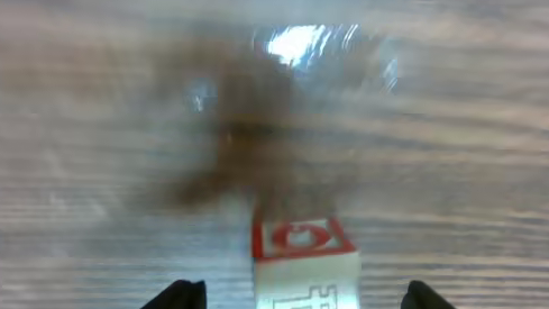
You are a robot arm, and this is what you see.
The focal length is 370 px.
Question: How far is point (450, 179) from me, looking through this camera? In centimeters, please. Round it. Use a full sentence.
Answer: From the lens, point (450, 179) is about 13 cm away.

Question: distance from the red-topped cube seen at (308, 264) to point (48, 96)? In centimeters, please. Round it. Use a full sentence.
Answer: Point (48, 96) lies at a distance from the red-topped cube seen at (308, 264) of about 9 cm.

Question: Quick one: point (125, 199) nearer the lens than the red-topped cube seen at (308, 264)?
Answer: No.

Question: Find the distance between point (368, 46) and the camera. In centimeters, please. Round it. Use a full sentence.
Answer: In this image, the depth of point (368, 46) is roughly 12 cm.

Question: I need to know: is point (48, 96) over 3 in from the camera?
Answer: Yes.

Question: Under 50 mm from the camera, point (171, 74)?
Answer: No.

